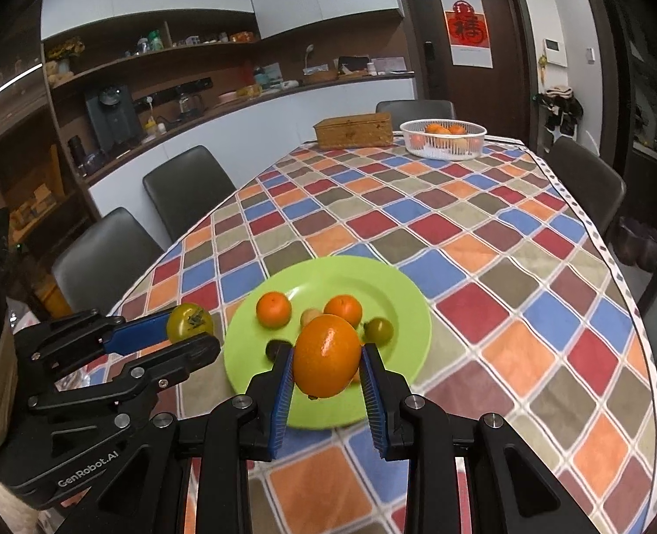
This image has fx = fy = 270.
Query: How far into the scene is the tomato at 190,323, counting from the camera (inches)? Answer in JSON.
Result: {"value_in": 5.1}
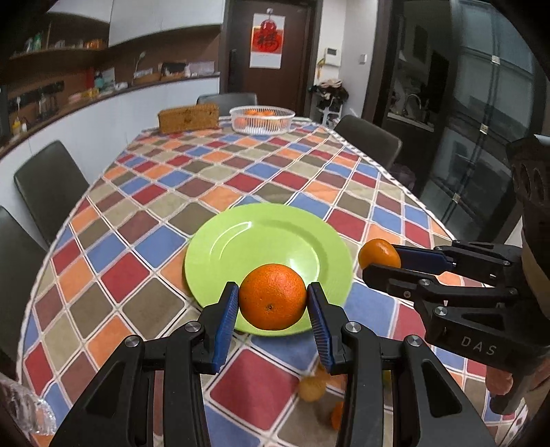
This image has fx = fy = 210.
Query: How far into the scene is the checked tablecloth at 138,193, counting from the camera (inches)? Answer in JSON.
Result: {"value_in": 15.6}
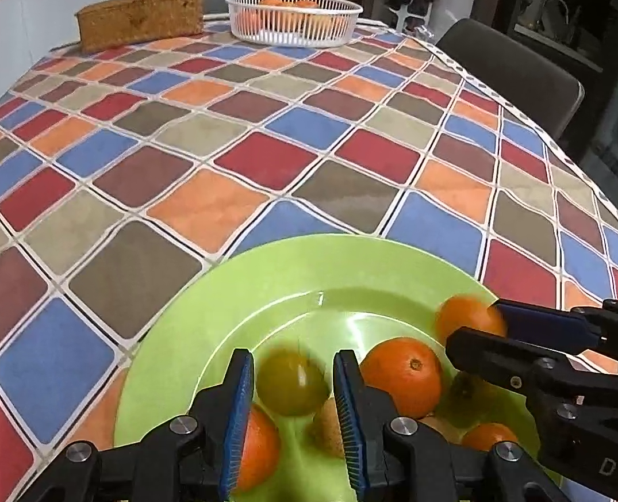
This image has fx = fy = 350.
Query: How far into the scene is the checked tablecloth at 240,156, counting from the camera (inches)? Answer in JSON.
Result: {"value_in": 11.4}
